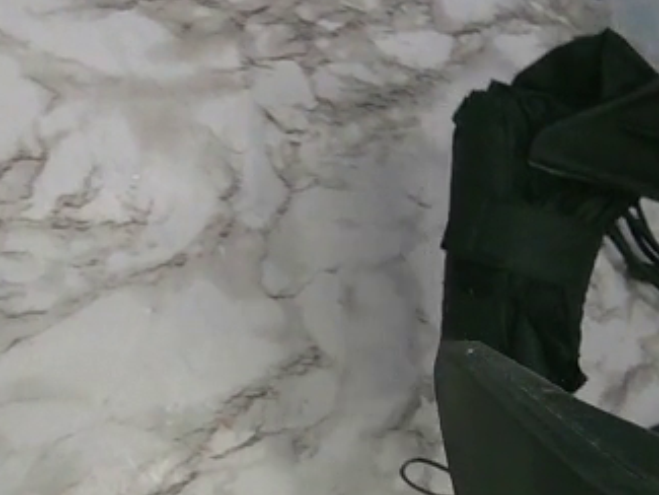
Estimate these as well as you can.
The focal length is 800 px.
1. Give me the range from the camera to the spot at pixel [307, 384]. Answer in mm. Roughly is fine. Tell me briefly.
The camera is 420 mm from the spot at pixel [307, 384].
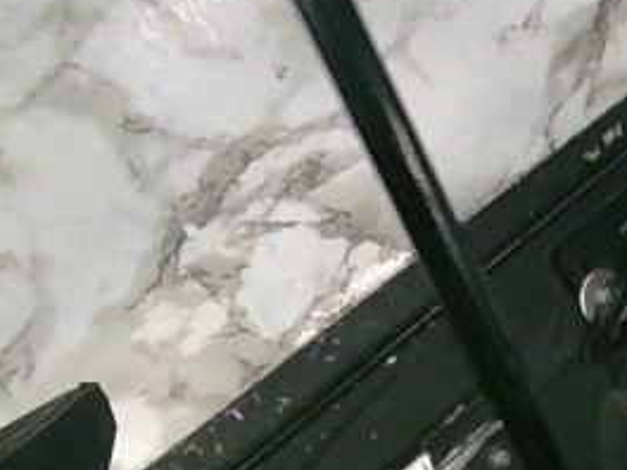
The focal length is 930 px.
2. Give me the range from the camera to the spot at pixel [214, 58]. Answer in mm. Roughly is fine. Tell me briefly.
The camera is 427 mm from the spot at pixel [214, 58].
